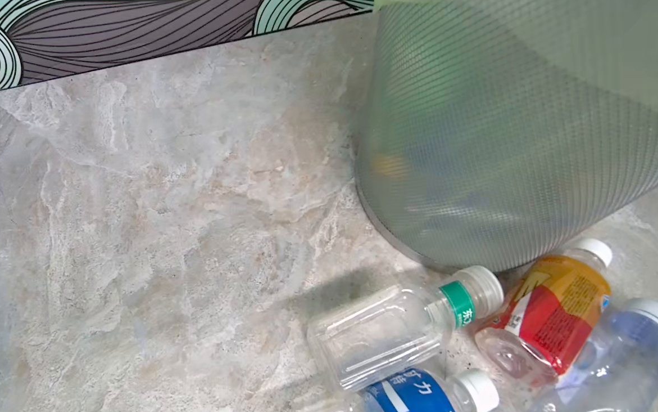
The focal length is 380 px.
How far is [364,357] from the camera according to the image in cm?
33.7

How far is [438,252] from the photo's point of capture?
36.5cm

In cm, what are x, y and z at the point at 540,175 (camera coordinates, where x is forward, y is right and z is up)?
(26.0, 12.5, 1.6)

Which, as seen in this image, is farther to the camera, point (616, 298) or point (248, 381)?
point (616, 298)

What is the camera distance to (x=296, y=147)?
441 mm

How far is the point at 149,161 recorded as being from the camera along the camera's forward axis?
0.411 m

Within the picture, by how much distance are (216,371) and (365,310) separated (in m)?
0.142

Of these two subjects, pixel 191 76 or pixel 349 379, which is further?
pixel 191 76

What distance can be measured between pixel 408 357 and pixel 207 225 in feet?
0.739

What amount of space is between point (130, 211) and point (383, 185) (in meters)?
0.263

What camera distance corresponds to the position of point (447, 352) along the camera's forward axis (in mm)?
355

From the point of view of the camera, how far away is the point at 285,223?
39.4 cm

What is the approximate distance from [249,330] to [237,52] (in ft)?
1.138

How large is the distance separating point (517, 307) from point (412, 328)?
0.082 meters

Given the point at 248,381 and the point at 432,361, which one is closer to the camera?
the point at 248,381

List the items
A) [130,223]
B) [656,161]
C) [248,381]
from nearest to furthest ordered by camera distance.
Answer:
[656,161] → [248,381] → [130,223]

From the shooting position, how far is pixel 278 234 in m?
0.386

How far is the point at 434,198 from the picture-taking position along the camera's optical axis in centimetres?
32.8

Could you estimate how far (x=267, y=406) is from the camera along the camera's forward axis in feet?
1.018

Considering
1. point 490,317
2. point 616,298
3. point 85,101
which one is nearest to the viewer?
point 490,317

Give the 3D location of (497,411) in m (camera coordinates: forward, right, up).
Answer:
(0.338, 0.137, -0.162)

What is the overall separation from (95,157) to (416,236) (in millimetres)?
363

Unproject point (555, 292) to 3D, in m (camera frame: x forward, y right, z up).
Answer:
(0.331, 0.172, -0.065)
